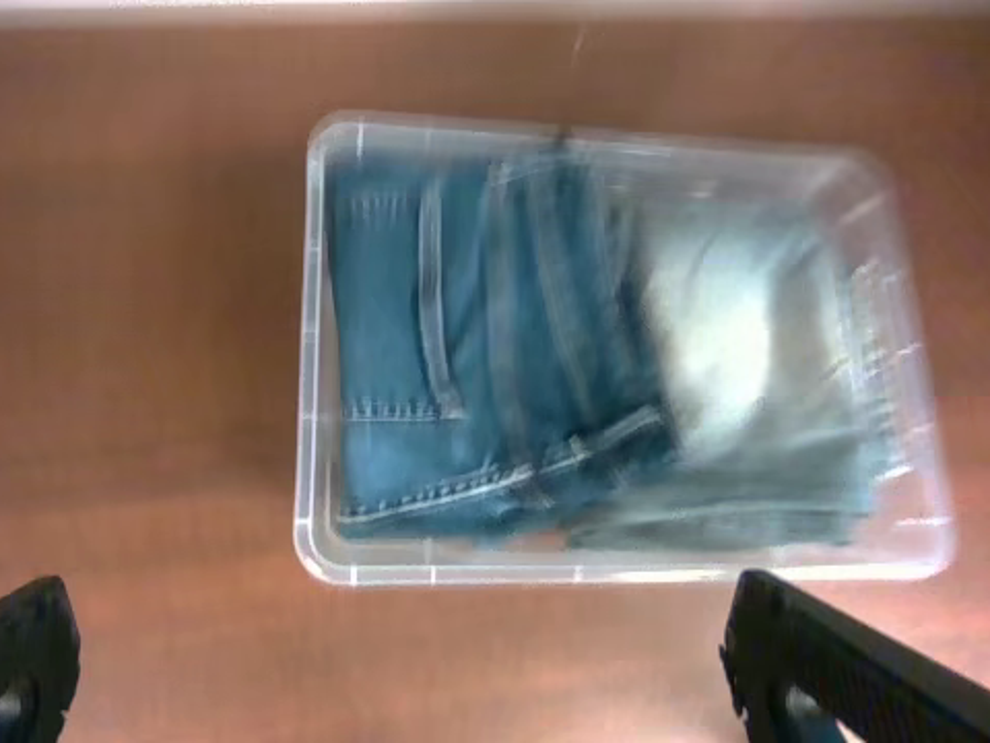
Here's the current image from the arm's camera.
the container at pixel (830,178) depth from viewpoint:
18.7 inches
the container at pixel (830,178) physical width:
11.3 inches
